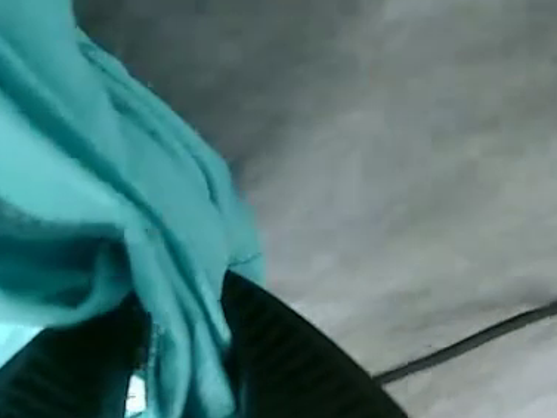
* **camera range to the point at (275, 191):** 0.150 m.
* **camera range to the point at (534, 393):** 0.217 m.
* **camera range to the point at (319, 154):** 0.144 m.
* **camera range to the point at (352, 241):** 0.164 m.
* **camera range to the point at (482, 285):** 0.178 m.
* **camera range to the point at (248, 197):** 0.151 m.
